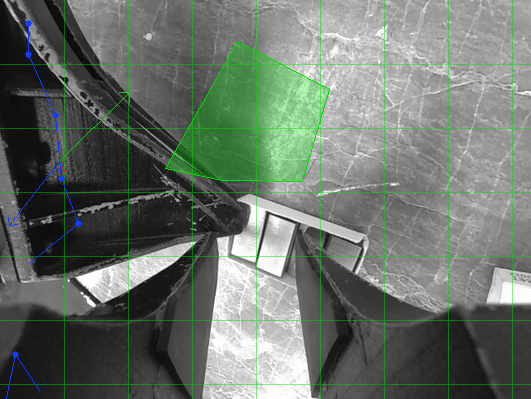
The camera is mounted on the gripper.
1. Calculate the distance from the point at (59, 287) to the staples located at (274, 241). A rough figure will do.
166 mm
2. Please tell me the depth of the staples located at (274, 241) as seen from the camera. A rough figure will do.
163 mm
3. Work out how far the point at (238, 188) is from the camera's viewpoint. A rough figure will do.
169 mm
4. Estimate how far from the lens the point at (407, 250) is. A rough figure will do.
145 mm
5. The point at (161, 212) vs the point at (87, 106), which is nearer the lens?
the point at (87, 106)
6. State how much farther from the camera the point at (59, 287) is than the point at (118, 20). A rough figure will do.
65 mm
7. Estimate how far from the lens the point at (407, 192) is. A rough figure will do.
140 mm
